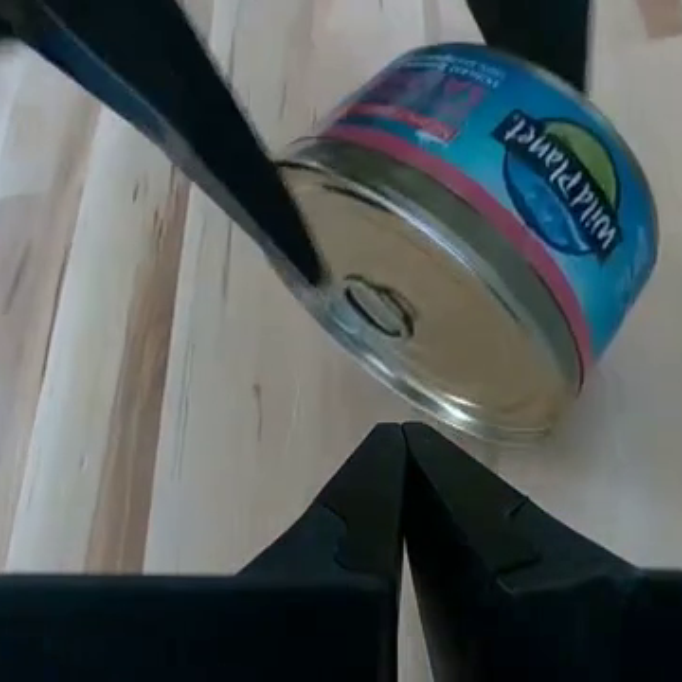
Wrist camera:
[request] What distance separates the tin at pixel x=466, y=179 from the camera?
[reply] 0.101 metres
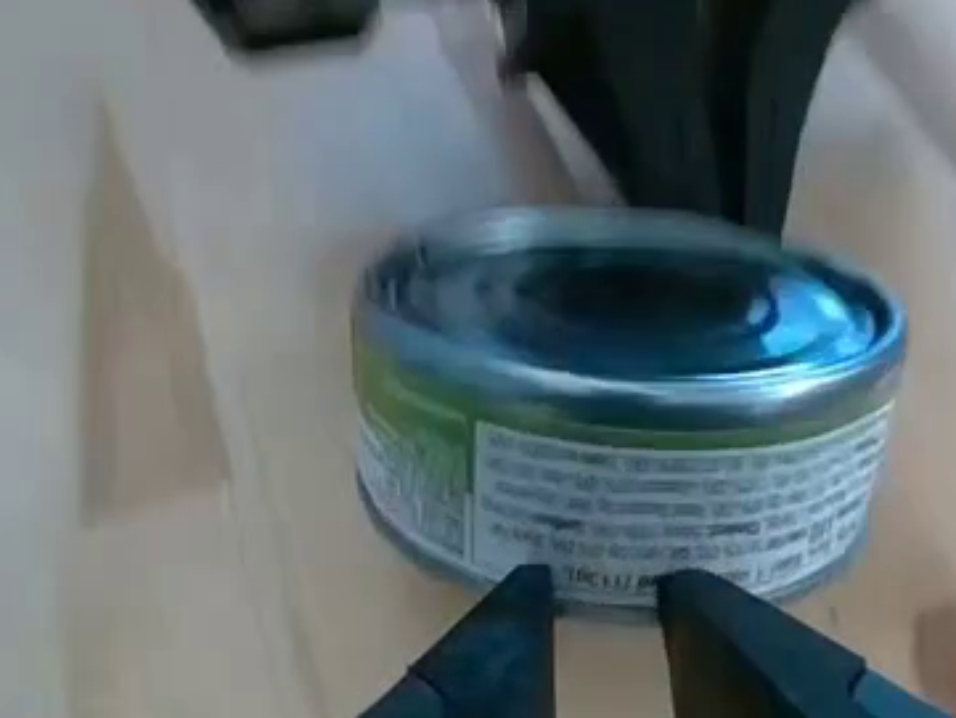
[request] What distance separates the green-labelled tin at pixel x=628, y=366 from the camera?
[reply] 0.108 metres
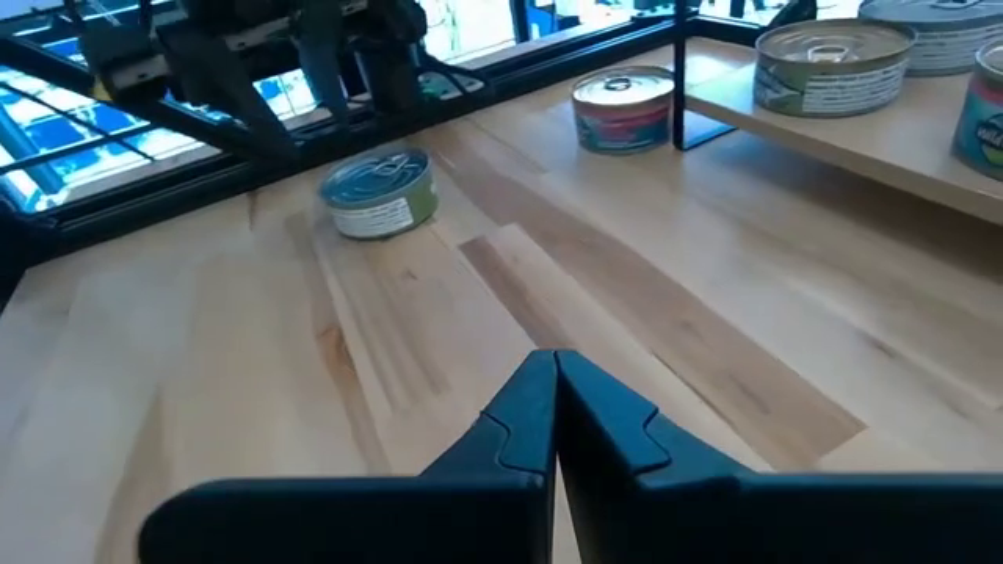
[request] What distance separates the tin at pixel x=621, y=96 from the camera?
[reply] 0.392 metres
